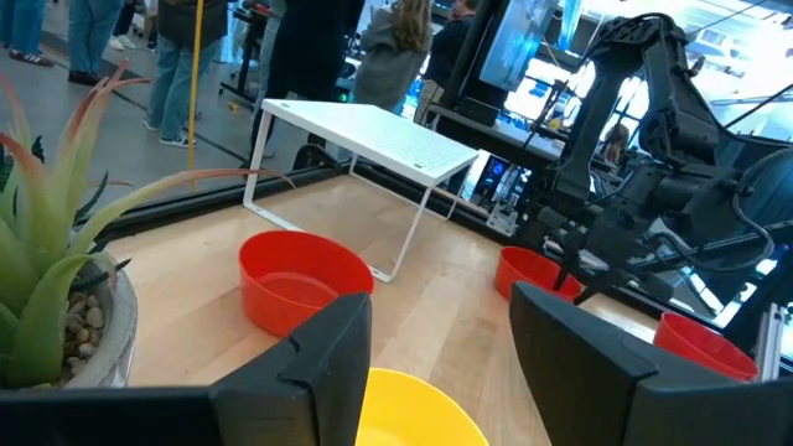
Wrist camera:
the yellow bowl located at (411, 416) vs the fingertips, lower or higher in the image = Lower
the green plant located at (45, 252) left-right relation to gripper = Left
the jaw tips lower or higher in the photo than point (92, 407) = Higher
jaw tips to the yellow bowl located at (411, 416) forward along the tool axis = 0.11 m
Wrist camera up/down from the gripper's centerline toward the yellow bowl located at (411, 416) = Down
